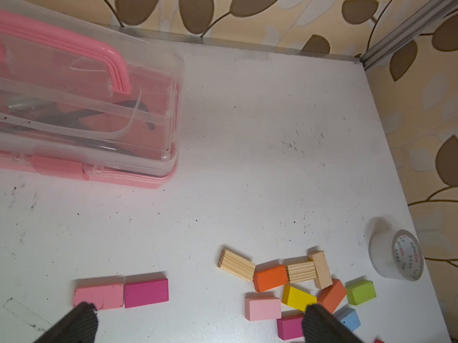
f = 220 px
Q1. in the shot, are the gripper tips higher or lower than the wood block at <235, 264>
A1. lower

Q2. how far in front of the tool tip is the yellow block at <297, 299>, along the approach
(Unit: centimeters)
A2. 19

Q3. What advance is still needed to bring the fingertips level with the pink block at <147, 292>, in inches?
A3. 6

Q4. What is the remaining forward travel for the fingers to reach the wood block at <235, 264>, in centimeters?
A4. 20

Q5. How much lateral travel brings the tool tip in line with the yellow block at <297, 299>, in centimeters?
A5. right by 17

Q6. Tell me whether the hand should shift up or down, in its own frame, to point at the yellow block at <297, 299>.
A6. down

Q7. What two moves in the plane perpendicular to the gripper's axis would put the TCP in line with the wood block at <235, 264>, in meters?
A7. right by 0.06, down by 0.17

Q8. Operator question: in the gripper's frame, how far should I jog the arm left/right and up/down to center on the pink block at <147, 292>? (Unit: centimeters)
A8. left by 7, down by 16

